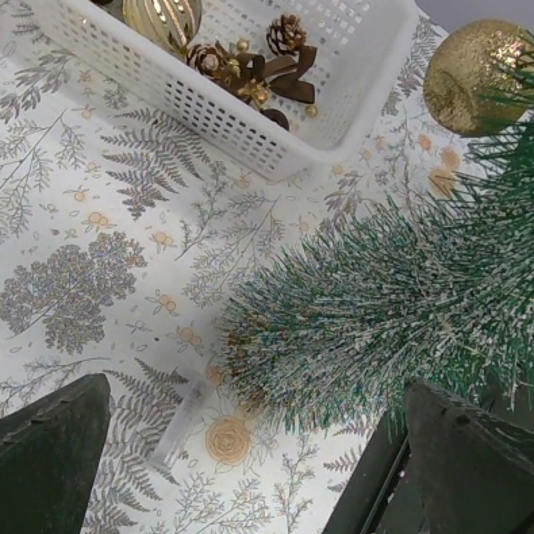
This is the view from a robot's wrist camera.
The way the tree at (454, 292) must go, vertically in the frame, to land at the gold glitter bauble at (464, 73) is up.
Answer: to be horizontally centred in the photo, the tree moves left.
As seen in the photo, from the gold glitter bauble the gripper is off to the left.
